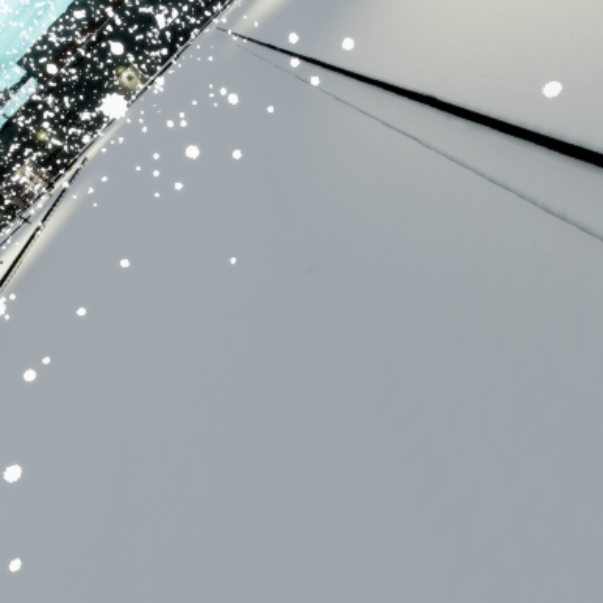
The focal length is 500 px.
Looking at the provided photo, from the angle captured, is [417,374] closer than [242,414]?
Yes

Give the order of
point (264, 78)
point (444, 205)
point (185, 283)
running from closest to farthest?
point (444, 205), point (185, 283), point (264, 78)

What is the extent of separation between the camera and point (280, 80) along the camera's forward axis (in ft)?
36.4

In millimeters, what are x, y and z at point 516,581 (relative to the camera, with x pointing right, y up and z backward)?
(912, -1169, -2353)

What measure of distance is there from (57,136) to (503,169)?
63.4 meters

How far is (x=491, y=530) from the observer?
99.5 inches

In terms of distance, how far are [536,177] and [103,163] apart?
2895cm

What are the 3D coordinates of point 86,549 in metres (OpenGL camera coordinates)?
(-1.93, -2.17, -4.80)

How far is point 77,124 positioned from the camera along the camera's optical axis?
58788 mm

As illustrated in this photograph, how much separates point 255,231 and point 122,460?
307 cm

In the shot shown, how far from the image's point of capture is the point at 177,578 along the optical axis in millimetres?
3766

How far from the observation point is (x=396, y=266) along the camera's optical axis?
4.13 m

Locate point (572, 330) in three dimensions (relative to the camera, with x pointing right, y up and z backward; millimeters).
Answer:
(1463, -136, -2790)

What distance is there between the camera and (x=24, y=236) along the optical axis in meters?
29.4

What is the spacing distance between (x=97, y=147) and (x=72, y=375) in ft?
130

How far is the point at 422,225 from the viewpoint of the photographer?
4.20 metres

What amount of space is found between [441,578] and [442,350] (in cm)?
125

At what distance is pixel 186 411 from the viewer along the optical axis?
5007 millimetres

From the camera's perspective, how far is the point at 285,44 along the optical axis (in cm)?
1190

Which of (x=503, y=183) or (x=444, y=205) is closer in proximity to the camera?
(x=503, y=183)

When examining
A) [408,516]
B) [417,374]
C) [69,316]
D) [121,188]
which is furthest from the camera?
[121,188]

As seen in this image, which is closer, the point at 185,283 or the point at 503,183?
the point at 503,183

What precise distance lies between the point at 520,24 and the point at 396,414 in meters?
3.90
